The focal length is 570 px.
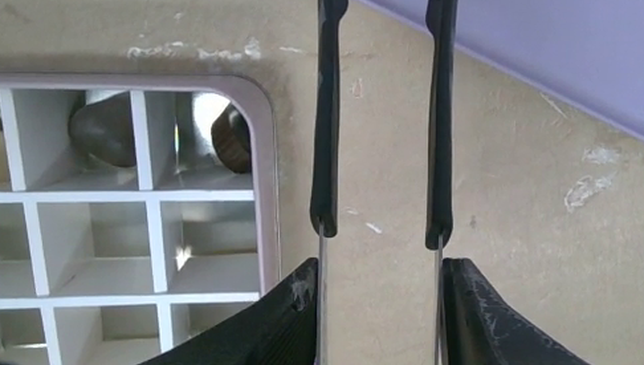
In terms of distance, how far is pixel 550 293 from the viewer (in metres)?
0.308

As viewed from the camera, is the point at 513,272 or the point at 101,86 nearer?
the point at 101,86

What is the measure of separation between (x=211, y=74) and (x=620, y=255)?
0.240 metres

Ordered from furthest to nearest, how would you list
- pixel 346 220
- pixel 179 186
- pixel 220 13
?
pixel 346 220 → pixel 220 13 → pixel 179 186

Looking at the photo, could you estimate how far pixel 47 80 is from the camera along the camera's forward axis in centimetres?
24.0

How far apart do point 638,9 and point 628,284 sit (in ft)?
0.504

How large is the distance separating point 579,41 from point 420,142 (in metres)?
0.096

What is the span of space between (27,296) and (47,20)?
0.405 feet

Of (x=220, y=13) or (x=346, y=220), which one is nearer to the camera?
(x=220, y=13)

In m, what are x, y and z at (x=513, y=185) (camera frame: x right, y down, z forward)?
(0.102, 0.002, 0.293)

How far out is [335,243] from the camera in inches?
12.03

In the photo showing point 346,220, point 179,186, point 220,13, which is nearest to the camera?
point 179,186

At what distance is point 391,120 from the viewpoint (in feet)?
0.943

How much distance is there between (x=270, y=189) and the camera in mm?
256

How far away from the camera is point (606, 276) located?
0.997 ft

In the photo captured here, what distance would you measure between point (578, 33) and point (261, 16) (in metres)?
0.157

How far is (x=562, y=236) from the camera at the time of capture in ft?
0.981

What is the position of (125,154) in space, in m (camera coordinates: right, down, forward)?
(-0.084, -0.012, 0.268)

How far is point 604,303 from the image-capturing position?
30.8cm

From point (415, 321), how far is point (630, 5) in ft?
0.665

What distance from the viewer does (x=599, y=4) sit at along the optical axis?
0.265 m

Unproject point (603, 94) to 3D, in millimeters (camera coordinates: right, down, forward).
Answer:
(146, -46, 276)

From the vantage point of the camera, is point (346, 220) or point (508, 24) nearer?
point (508, 24)
